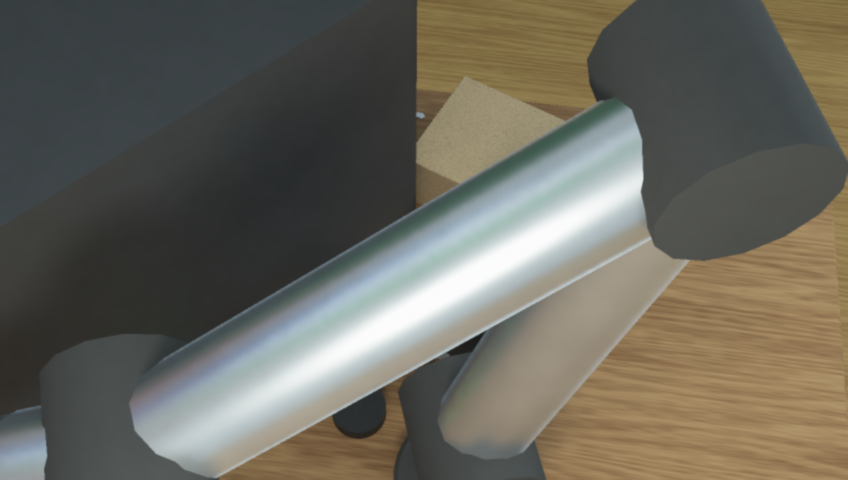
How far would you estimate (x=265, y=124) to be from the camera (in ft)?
2.66

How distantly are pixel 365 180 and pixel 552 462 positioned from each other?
0.31 m

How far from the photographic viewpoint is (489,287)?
0.54 metres

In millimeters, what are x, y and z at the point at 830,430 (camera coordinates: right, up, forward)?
(379, -178, 997)

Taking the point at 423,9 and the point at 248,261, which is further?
the point at 423,9

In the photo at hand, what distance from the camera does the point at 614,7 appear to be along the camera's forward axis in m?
2.21

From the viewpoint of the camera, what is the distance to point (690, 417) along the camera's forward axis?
3.288 ft

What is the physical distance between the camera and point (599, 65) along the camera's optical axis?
55.2 centimetres

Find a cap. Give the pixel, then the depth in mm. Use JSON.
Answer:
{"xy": [362, 416], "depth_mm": 983}

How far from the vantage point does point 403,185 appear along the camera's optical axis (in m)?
1.03

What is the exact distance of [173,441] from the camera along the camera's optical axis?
1.921 ft

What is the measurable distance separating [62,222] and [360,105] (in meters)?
0.27

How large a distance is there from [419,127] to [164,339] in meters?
0.59

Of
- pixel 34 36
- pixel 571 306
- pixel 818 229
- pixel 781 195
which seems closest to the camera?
pixel 781 195

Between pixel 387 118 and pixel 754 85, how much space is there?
0.47 meters

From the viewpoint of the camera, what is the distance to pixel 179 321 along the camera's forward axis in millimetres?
922

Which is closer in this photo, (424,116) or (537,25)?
(424,116)

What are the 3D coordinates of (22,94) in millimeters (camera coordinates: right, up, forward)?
(-280, 101, 745)
